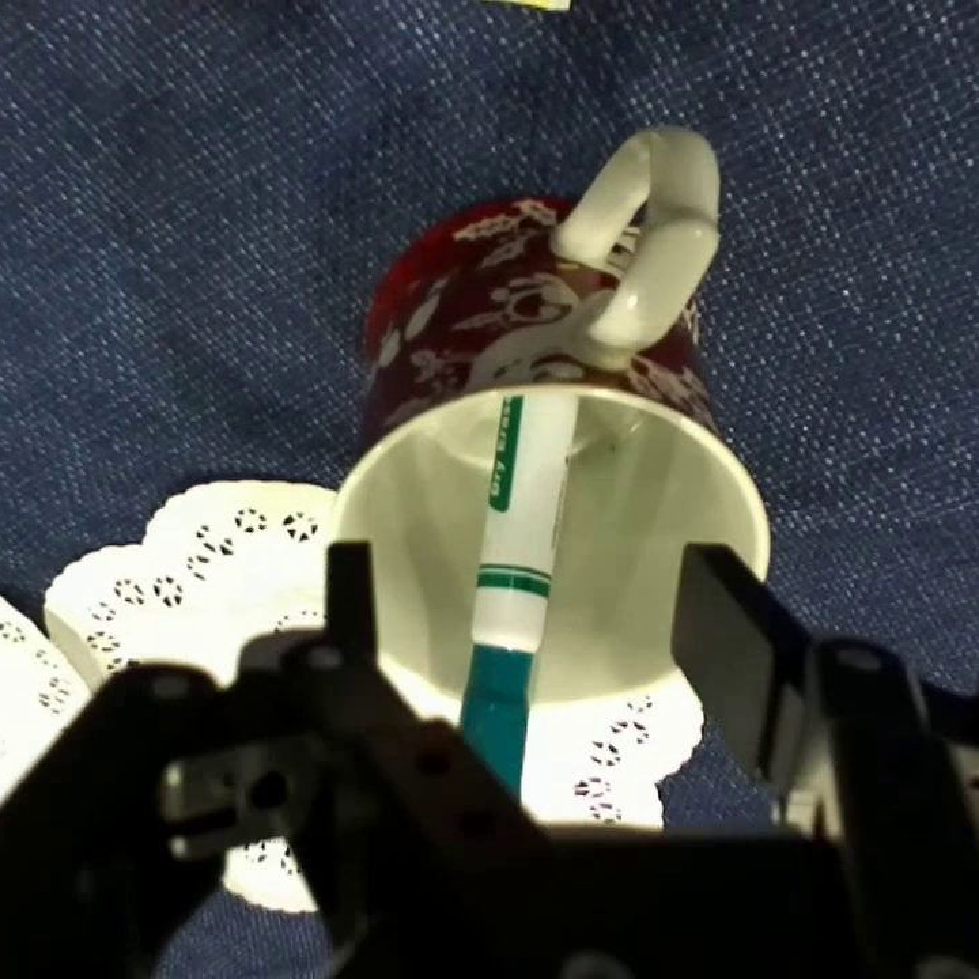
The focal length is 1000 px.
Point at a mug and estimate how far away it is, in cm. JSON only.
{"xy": [462, 321], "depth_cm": 21.1}
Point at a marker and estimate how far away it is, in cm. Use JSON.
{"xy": [530, 522], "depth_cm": 22.4}
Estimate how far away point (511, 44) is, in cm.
23.0
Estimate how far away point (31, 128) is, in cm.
25.4
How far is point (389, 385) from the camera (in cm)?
21.6
